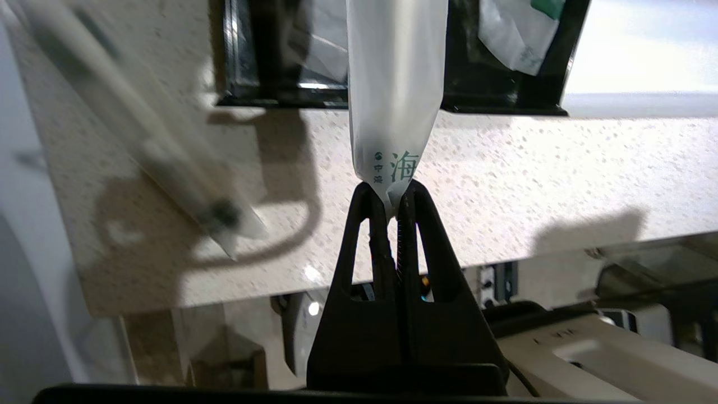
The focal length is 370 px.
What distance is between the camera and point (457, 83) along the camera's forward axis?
9.84 inches

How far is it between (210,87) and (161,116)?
0.109 feet

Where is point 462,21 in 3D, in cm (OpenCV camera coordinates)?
(6.9, -12.2, 23.8)

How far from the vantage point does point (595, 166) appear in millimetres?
324

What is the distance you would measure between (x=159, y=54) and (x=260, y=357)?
1383mm

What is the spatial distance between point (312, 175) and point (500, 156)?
15.1 centimetres

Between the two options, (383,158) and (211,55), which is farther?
(211,55)

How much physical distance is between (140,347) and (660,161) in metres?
0.70

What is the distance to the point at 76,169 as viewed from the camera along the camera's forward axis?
8.49 inches

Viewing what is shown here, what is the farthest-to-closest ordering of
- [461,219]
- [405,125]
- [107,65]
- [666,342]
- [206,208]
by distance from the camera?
[666,342] → [461,219] → [206,208] → [107,65] → [405,125]

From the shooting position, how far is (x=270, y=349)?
4.612 ft

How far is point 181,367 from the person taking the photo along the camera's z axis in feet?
1.92

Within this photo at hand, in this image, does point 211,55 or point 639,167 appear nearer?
point 211,55

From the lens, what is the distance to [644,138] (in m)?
0.33

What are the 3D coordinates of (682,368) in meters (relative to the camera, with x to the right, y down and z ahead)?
(0.295, 0.145, 0.328)

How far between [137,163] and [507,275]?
160.6cm

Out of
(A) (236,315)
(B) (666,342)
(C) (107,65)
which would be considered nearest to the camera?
(C) (107,65)

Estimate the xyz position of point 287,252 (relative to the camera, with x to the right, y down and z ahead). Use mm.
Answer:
(-52, 33, 273)

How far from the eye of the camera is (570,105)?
0.30 metres

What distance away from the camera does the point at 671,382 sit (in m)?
0.33

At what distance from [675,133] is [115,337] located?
0.73 meters

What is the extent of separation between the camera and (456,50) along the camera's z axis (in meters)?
0.24
